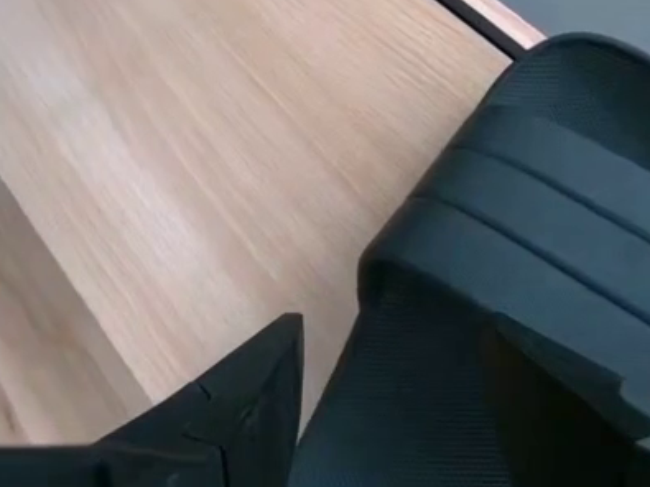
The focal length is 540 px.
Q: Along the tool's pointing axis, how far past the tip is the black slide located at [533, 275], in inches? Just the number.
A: 1.6
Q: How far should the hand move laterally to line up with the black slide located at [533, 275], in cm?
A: right by 4.2
